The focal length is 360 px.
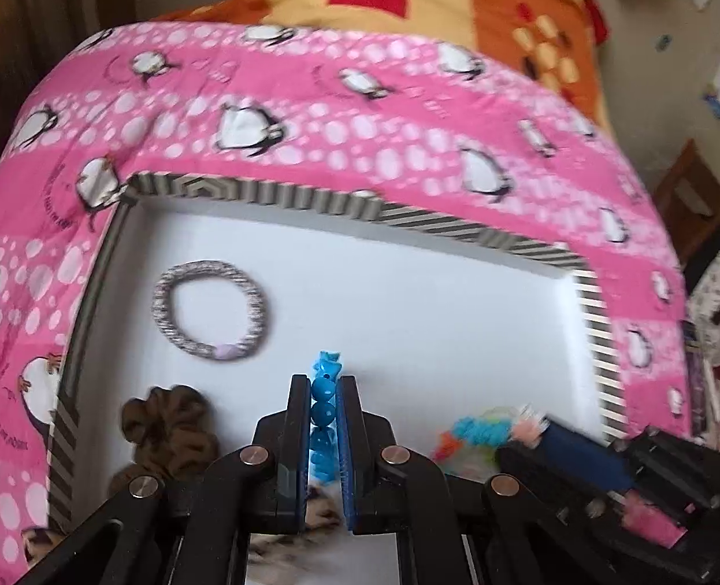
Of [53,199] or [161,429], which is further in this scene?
[53,199]

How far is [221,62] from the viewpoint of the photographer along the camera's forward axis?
0.25m

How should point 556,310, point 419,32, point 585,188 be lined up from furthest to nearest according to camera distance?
point 585,188, point 419,32, point 556,310

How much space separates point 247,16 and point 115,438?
46.6 centimetres

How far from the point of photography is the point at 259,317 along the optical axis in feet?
0.59

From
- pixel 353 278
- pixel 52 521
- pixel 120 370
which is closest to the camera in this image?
pixel 52 521

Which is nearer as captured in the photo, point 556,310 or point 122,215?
point 122,215

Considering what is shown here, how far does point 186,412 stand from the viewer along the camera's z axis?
0.444 feet

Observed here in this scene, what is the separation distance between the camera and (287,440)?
3.22 inches

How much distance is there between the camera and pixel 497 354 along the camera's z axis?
22.3cm

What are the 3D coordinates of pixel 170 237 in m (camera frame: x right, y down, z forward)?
(-0.110, -0.033, 0.186)

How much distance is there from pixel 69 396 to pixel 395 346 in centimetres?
17.2

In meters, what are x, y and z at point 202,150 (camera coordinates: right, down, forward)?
(-0.108, -0.101, 0.219)

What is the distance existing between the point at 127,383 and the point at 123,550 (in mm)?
129

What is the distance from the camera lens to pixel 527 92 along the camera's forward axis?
1.066 ft

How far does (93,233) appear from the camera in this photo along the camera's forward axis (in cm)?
17.0

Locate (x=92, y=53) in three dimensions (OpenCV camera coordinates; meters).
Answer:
(-0.248, -0.239, 0.212)

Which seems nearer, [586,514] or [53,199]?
[586,514]

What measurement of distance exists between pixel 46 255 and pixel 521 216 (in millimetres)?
358

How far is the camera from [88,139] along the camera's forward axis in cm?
18.3

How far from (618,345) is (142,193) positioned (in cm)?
40.2

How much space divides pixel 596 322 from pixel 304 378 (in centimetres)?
23.5

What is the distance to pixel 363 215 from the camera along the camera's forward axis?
20.9 cm
